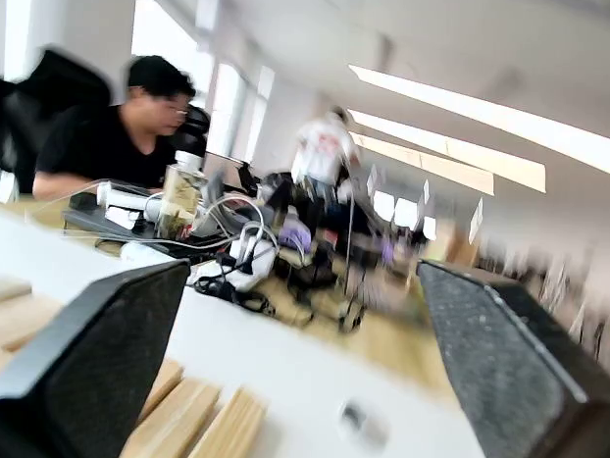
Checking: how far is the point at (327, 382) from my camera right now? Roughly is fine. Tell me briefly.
351 millimetres from the camera.

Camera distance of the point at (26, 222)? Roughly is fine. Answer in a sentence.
It's roughly 506 millimetres from the lens.

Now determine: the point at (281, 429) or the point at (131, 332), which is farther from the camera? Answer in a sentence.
That would be the point at (281, 429).

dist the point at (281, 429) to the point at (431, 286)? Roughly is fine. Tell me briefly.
About 247 millimetres.

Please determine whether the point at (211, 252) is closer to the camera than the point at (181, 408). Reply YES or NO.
NO

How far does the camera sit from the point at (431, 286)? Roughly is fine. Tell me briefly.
90 millimetres, roughly.

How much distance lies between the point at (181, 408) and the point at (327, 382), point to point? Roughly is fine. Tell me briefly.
Looks like 183 millimetres.

